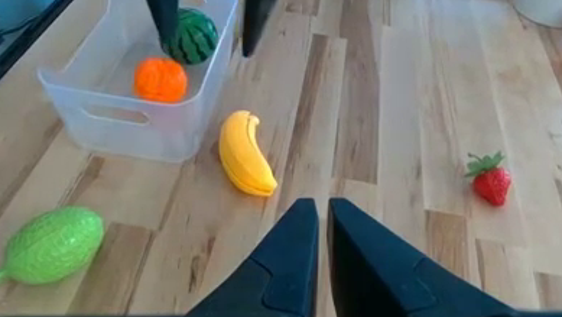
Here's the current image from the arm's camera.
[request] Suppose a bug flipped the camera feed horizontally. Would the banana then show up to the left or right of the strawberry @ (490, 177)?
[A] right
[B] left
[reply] [A]
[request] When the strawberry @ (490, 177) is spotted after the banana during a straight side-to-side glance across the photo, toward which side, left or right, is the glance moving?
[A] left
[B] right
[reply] [B]
